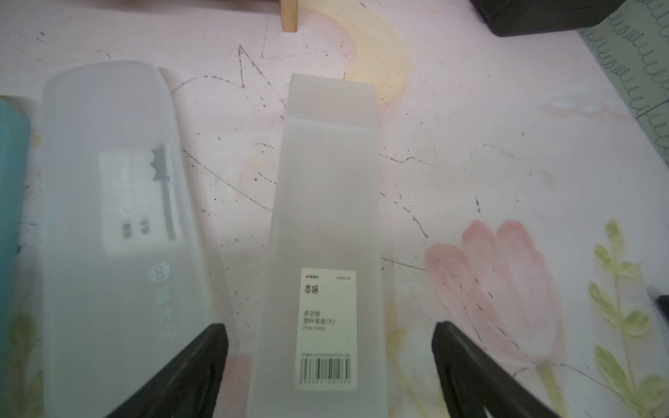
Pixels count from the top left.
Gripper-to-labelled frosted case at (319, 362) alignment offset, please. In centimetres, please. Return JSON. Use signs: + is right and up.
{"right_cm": -0.6, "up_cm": -4.5}
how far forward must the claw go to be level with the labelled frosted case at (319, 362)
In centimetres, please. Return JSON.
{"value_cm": 1.7}
